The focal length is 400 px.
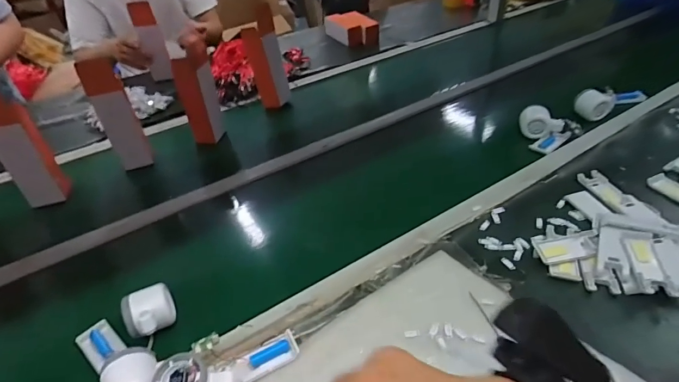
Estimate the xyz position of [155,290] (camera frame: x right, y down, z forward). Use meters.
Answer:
(-0.247, 0.133, 0.538)

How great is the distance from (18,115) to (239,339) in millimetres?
595

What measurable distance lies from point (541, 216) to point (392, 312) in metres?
0.323

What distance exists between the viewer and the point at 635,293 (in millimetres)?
526

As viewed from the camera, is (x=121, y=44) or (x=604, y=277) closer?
(x=604, y=277)

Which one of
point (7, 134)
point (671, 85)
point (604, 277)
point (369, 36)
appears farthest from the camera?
point (369, 36)

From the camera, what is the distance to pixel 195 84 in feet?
2.852

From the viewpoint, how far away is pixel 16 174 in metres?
0.755

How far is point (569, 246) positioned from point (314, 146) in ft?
1.694

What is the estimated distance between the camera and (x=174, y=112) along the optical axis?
3.542ft

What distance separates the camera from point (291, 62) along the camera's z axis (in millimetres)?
1320

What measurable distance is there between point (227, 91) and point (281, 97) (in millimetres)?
189

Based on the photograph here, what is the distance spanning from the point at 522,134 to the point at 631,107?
0.975 feet

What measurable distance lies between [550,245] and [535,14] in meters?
1.293

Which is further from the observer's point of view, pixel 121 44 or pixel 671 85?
pixel 121 44

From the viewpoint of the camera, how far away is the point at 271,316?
0.561 m

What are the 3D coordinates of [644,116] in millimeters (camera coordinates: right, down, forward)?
(649, -158, 855)

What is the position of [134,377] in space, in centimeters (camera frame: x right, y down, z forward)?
(-22.8, 20.7, 44.7)

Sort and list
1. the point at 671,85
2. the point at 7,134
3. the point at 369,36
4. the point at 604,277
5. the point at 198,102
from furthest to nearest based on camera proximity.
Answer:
the point at 369,36
the point at 671,85
the point at 198,102
the point at 7,134
the point at 604,277

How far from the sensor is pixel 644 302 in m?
0.529

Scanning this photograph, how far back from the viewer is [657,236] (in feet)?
1.866

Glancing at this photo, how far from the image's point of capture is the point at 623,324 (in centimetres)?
50.3

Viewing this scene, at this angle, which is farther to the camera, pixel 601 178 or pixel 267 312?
pixel 601 178
